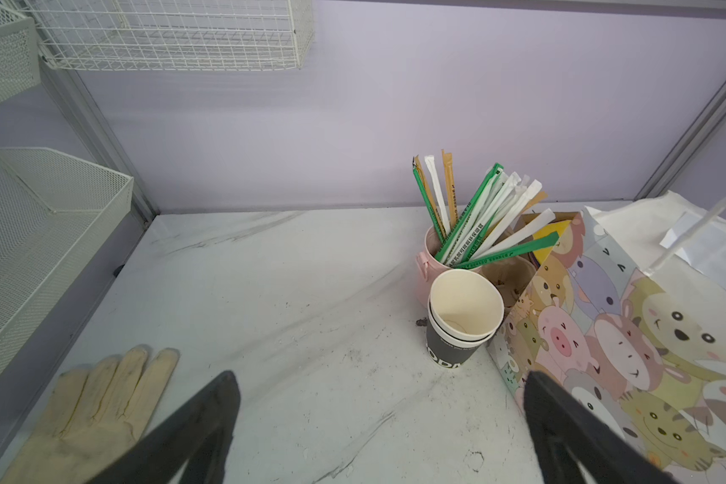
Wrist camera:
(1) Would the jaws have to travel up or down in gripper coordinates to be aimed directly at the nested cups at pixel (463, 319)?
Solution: down
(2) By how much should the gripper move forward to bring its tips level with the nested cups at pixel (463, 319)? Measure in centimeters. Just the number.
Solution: 23.8
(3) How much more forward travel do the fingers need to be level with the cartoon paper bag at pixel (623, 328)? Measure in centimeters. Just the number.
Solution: 9.9
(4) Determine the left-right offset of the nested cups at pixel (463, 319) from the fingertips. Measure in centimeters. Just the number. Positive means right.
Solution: +11.4
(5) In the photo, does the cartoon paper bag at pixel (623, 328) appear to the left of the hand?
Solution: nope
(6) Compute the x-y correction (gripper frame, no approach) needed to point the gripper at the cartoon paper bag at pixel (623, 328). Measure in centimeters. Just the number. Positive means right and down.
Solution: (+18.5, +7.5)
